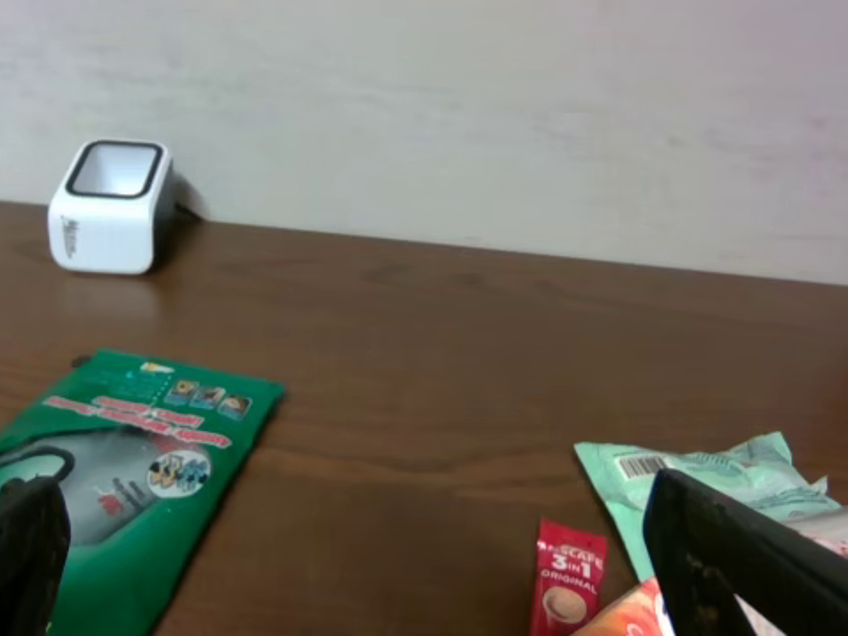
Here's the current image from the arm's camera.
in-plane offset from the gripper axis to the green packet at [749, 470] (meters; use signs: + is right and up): (0.217, -0.133)
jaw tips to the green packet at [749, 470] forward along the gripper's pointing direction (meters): 0.175
